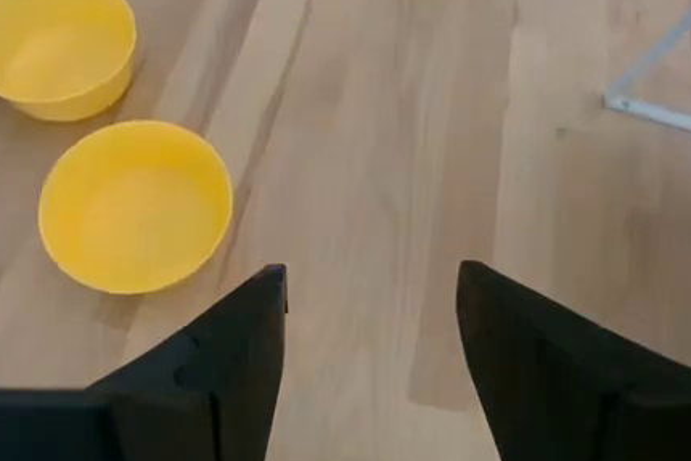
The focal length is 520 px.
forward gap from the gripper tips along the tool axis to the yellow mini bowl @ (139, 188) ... 25.5 centimetres.
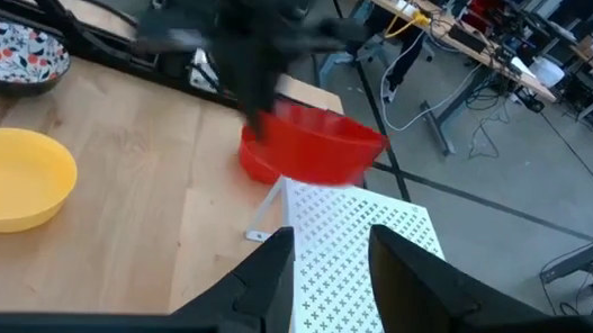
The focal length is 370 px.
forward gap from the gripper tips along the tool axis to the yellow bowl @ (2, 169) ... 28.4 centimetres.
